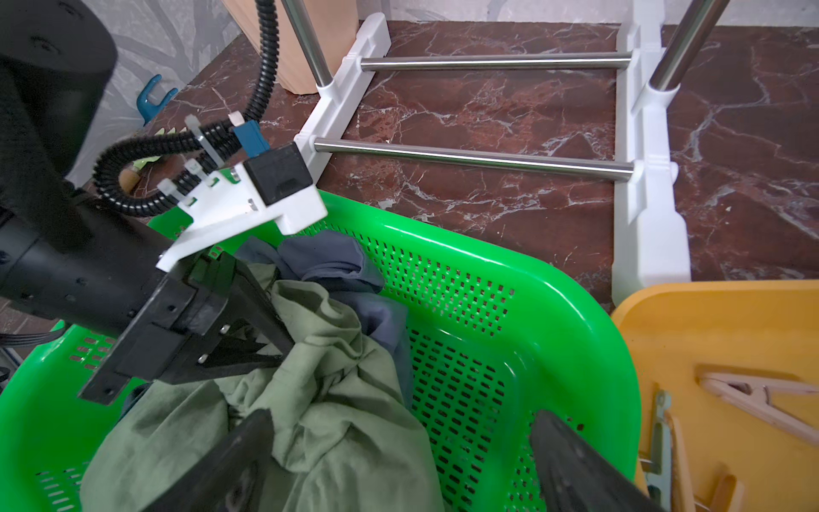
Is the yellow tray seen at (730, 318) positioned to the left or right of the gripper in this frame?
The lateral correction needed for the yellow tray seen at (730, 318) is to the right.
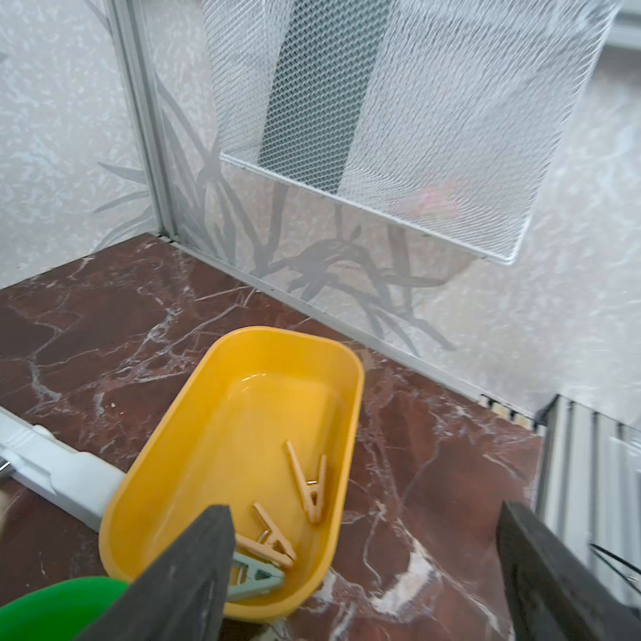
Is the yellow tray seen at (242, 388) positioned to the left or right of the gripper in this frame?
The lateral correction needed for the yellow tray seen at (242, 388) is to the left.
